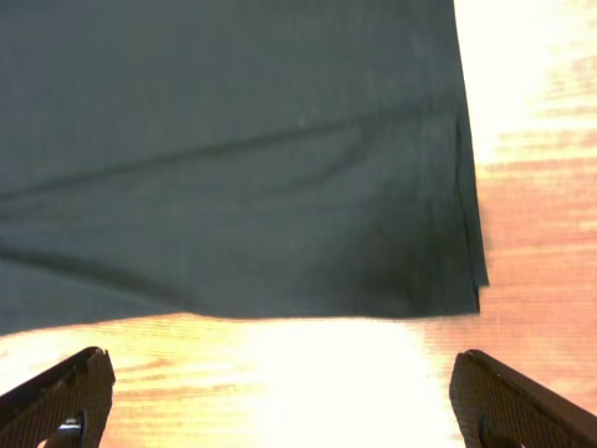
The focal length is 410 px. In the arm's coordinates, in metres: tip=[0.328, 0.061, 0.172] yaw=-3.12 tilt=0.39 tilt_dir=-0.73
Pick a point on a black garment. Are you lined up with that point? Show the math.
Black garment: at (167, 156)
Spot straight below the gripper: (361, 231)
Error right in the image ≈ -0.145 m
Error up in the image ≈ 0.048 m
Image right, in the arm's axes = (cos(yaw), sin(yaw)) = (cos(-3.12), sin(-3.12)) = (-1.000, -0.022)
Image up, in the arm's axes = (-sin(yaw), cos(yaw)) = (0.022, -1.000)
Move = error right × image right + error up × image up = -0.145 × (-1.000, -0.022) + 0.048 × (0.022, -1.000) = (0.146, -0.045) m
New position = tip + move = (0.328, 0.061) + (0.146, -0.045) = (0.474, 0.016) m
Distance to move = √(0.146² + (-0.045)²) = 0.153 m
Lined up (within 0.02 m)? 0.153 ≥ 0.02, so no
